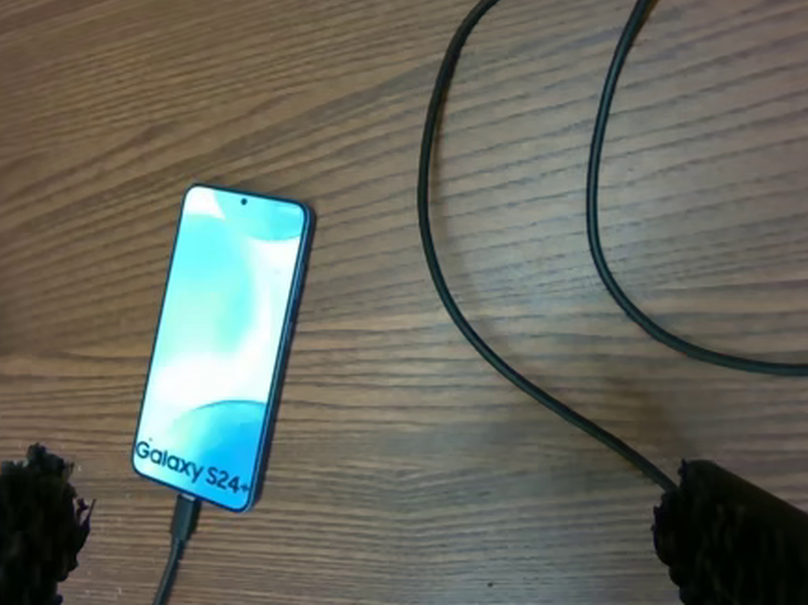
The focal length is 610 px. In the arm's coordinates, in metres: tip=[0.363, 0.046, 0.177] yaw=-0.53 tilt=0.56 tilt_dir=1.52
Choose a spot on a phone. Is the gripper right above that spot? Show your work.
Phone: pixel (242, 242)
Where the gripper would land: (499, 370)
Offset right in the picture ≈ -0.128 m
Offset up in the picture ≈ 0.060 m
Picture right, in the arm's axes = (cos(yaw), sin(yaw)) = (cos(-0.53), sin(-0.53)) = (0.863, -0.506)
Picture up, in the arm's axes = (-sin(yaw), cos(yaw)) = (0.506, 0.863)
Move = offset right * picture right + offset up * picture up = -0.128 * (0.863, -0.506) + 0.060 * (0.506, 0.863) = (-0.080, 0.117) m
Target = tip + move = (0.363, 0.046) + (-0.080, 0.117) = (0.283, 0.163) m
Distance to move = sqrt((-0.080)^2 + 0.117^2) = 0.142 m
Lined up (within 0.02 m)? 0.142 >= 0.02, so no
